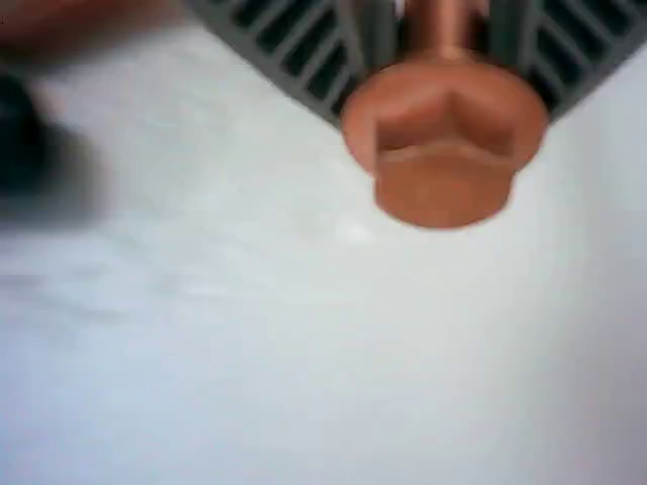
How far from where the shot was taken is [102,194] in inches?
6.15

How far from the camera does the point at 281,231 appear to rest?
0.161 metres

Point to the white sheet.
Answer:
[304,354]

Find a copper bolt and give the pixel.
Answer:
(445, 152)

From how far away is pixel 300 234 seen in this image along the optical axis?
0.530ft
